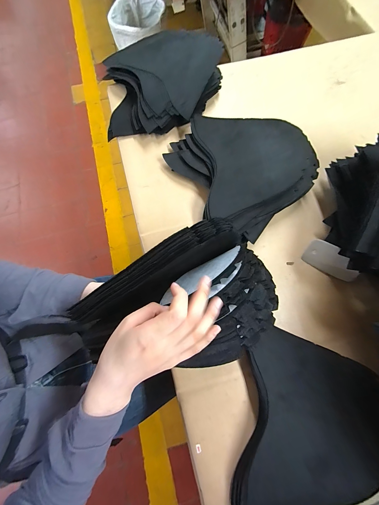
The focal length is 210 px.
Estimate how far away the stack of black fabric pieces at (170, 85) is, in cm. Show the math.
Edges: (103, 77), (222, 77)
Real span ≈ 29.7 cm
Apparent span = 222 - 103 = 119 px
Depth = focal length * real span / apparent span = 210 * 29.7 / 119 = 52.4 cm
